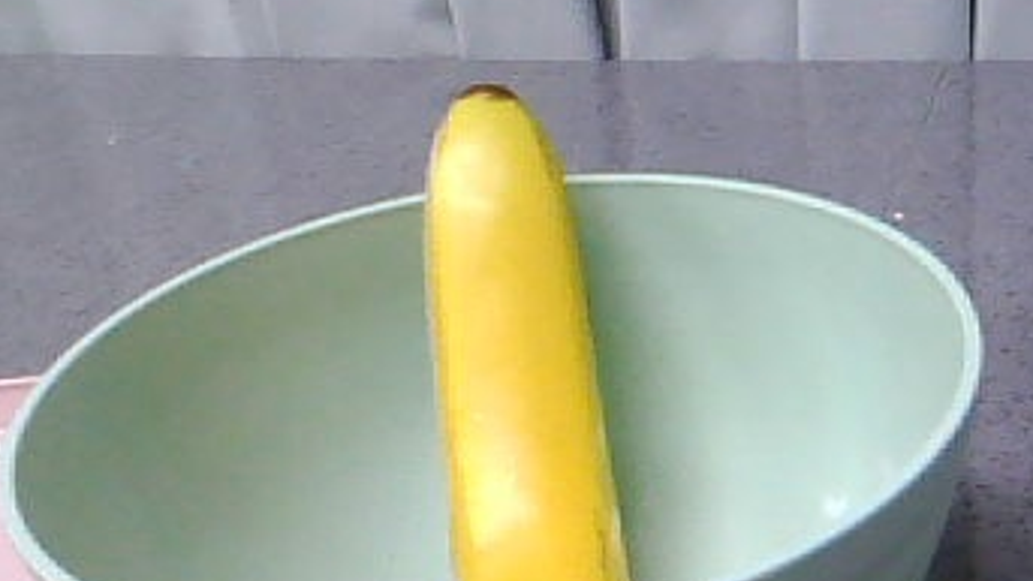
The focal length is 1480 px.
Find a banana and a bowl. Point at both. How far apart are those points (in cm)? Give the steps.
Banana: at (534, 489), depth ≈ 32.1 cm
Bowl: at (224, 498), depth ≈ 35.4 cm
Difference in the image plane ≈ 7.7 cm
Depth difference = 35.4 - 32.1 = 3.3 cm
Distance = sqrt(difference in the image plane^2 + depth difference^2) = sqrt(7.7^2 + 3.3^2) = 8.4 cm
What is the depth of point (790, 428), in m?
0.380
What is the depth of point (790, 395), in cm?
37.9
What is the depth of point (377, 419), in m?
0.387
